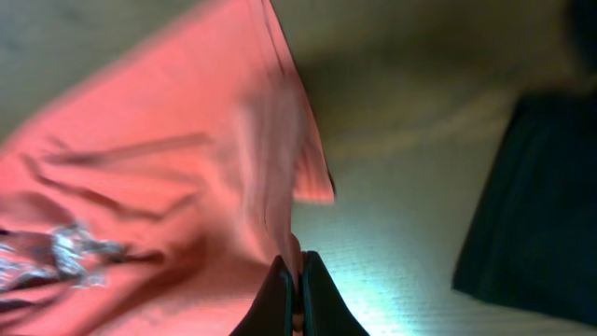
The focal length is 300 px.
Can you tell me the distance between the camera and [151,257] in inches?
12.01

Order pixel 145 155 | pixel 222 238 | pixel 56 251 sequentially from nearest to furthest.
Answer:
pixel 222 238
pixel 145 155
pixel 56 251

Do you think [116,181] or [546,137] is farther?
[116,181]

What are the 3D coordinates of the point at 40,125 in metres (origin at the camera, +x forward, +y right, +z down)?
(0.370, -0.315, -0.051)

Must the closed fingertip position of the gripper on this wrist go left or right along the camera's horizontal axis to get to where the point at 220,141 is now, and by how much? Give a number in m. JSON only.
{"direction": "left", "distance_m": 0.071}

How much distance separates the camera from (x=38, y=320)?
0.35m

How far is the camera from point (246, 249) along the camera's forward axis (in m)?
0.27

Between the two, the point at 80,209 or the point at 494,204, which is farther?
the point at 80,209

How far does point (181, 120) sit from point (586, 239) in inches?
13.33

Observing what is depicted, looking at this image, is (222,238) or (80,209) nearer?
(222,238)

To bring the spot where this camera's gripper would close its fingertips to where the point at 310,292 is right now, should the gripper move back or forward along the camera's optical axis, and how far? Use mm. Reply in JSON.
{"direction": "back", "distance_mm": 27}

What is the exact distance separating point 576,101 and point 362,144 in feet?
0.48

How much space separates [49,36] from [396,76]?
1.359 feet

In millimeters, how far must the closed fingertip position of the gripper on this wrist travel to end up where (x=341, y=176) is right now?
171

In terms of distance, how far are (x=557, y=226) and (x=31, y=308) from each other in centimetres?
53.6

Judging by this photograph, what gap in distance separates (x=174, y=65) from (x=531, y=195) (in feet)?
1.07

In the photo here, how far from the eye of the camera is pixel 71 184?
0.34 metres

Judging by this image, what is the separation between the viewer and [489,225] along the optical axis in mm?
222

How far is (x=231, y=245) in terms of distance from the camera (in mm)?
277

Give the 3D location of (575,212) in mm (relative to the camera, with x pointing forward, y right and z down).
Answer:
(201, 188, 31)

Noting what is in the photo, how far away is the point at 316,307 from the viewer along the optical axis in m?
0.06

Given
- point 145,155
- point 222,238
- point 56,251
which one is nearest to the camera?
point 222,238

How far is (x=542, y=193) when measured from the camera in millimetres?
207

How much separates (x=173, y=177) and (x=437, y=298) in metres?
0.26

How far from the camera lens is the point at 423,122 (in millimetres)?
238

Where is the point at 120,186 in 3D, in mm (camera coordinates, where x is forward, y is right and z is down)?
(321, -187, 21)

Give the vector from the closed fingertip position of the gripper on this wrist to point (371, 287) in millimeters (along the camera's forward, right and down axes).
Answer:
(158, 64, 66)
